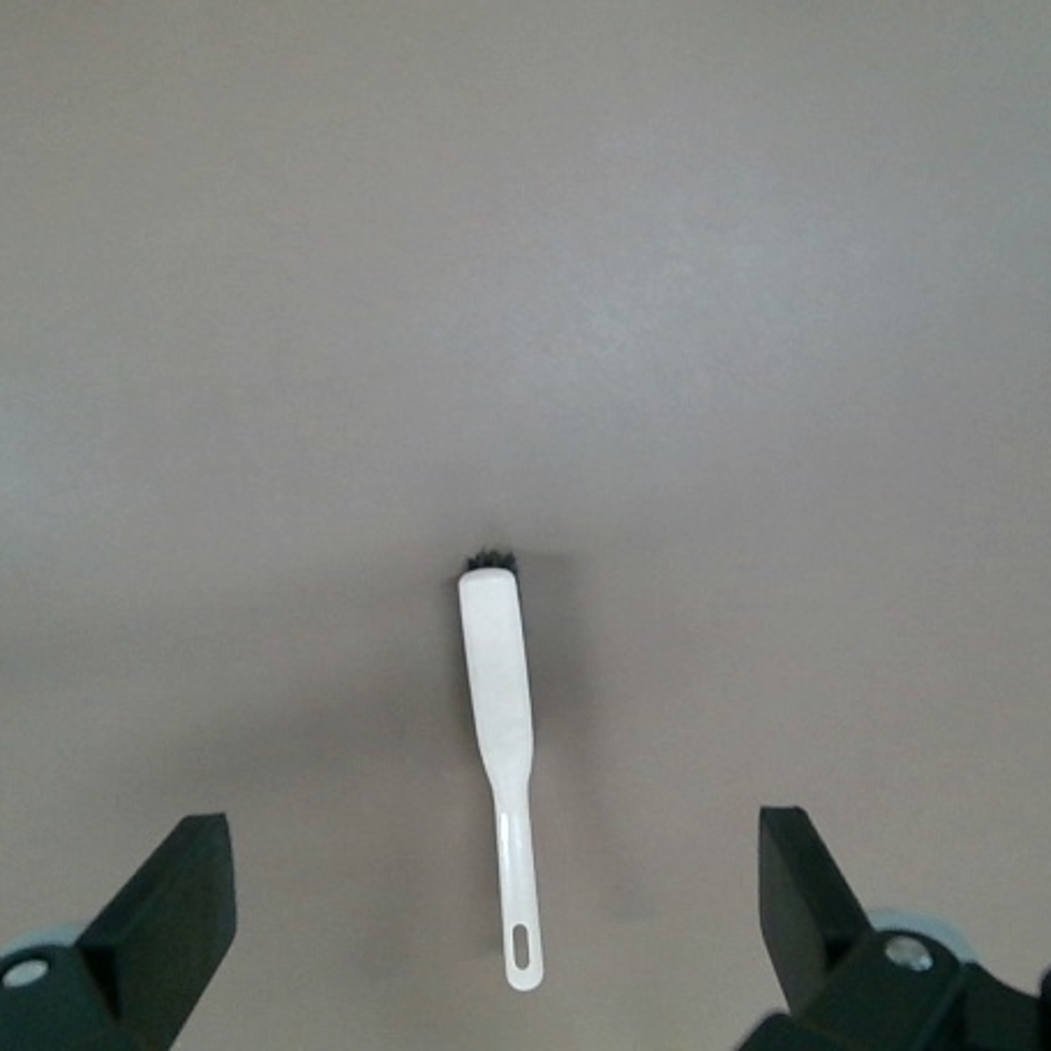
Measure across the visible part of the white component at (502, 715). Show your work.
Real span ≈ 27.6 cm
Endpoints: (485, 568), (534, 986)
Span in the image = √((534 - 485)² + (986 - 568)²) = 421 px
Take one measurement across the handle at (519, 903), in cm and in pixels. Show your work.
Real span ≈ 12.0 cm
Endpoints: (513, 800), (525, 989)
Span in the image = √((525 - 513)² + (989 - 800)²) = 189 px
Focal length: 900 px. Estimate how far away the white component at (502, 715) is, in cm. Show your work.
Depth = focal length × real span / span in the image = 900 × 27.6 / 421 = 59.0 cm
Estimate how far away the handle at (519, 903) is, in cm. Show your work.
Depth = focal length × real span / span in the image = 900 × 12.0 / 189 = 57.1 cm
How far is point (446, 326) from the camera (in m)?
0.616
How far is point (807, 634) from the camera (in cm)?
64.3
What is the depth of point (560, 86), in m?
0.599
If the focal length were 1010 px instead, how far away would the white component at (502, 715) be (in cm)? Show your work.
Depth = focal length × real span / span in the image = 1010 × 27.6 / 421 = 66.2 cm
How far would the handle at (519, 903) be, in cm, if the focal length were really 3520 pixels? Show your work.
Depth = focal length × real span / span in the image = 3520 × 12.0 / 189 = 223.5 cm
